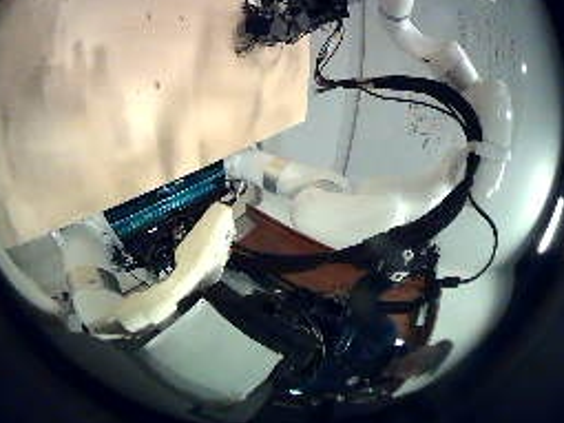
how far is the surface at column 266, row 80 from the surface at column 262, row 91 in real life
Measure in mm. 37
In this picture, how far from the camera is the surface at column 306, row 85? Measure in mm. 546
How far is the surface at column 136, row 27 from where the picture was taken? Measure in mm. 75
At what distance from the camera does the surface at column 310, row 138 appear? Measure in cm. 118.3
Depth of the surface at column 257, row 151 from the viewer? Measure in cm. 44.8
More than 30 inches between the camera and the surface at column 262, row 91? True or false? false
